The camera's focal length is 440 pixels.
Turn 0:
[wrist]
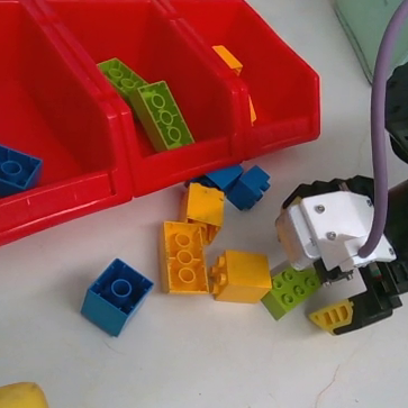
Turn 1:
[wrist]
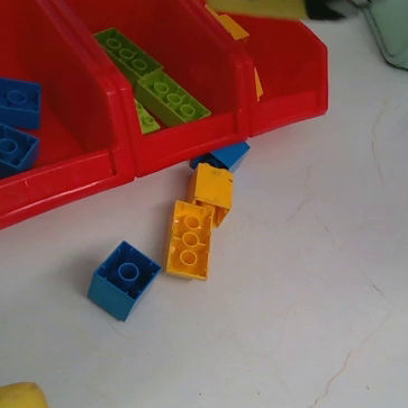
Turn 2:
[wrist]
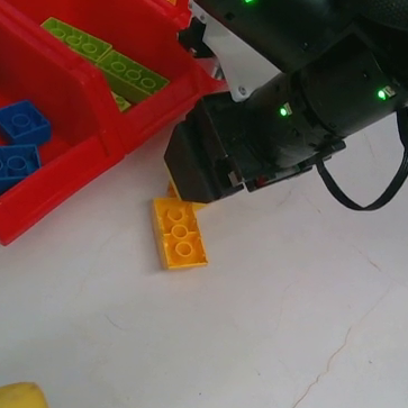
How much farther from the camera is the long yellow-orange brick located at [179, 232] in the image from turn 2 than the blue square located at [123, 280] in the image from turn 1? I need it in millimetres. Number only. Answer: 69
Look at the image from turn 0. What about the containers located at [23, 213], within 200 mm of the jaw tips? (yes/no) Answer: No.
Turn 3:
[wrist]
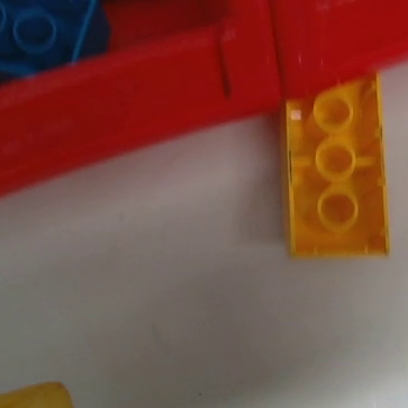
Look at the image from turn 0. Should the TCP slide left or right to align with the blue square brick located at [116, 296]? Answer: left
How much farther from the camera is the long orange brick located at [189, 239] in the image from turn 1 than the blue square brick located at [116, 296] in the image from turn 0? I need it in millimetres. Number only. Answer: 49
